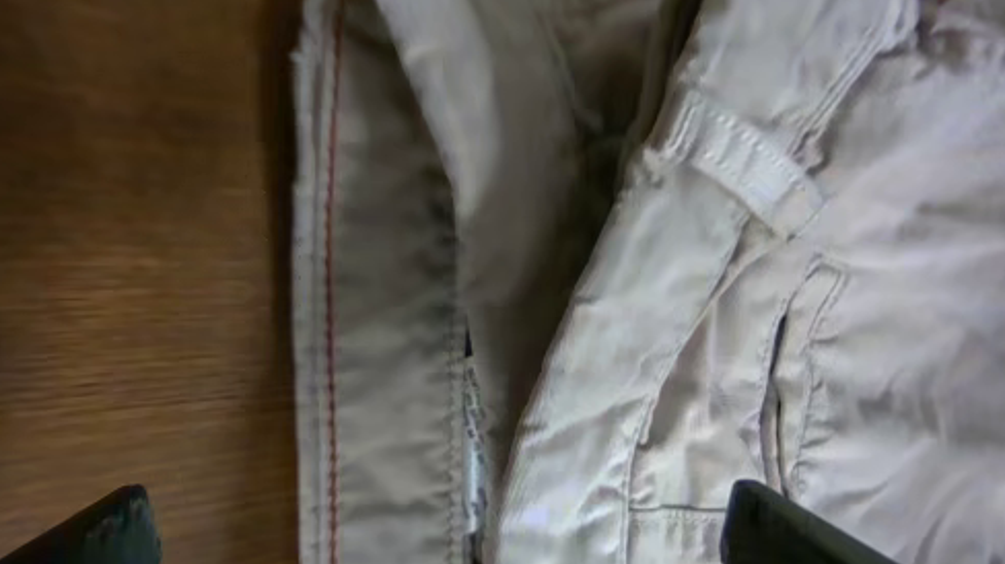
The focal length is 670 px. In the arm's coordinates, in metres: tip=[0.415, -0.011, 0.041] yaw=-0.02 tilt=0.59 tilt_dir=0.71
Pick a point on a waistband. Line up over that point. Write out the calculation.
Waistband: pixel (404, 326)
Where the gripper would land: (323, 418)
Offset right in the image ≈ 0.020 m
Offset up in the image ≈ 0.019 m
Image right, in the arm's axes = (cos(yaw), sin(yaw)) = (cos(-0.02), sin(-0.02)) = (1.000, -0.020)
Image up, in the arm's axes = (-sin(yaw), cos(yaw)) = (0.020, 1.000)
Move = offset right × image right + offset up × image up = 0.020 × (1.000, -0.020) + 0.019 × (0.020, 1.000) = (0.020, 0.019) m
New position = tip + move = (0.415, -0.011) + (0.020, 0.019) = (0.435, 0.008) m
Distance to move = √(0.020² + 0.019²) = 0.028 m
Lined up to begin with (within 0.02 m)? 0.028 ≥ 0.02, so no
